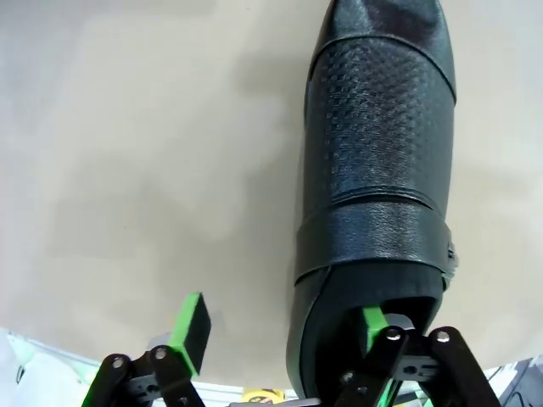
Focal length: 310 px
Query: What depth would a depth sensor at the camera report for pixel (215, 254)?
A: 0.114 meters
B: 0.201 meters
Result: B
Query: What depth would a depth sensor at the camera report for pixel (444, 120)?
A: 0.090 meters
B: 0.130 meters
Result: B
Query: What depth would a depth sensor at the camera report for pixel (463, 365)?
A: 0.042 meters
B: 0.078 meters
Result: B
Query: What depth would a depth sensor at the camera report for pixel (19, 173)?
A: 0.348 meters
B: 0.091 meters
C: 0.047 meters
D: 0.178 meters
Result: D
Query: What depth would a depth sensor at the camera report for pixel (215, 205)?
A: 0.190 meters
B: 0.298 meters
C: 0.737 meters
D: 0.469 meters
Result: A
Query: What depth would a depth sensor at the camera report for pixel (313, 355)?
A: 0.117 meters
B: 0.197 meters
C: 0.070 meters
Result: A
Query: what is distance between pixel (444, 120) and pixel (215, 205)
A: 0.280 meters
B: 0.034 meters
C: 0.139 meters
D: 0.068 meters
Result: C
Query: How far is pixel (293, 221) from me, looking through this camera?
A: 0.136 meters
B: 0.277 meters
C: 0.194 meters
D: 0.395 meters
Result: C
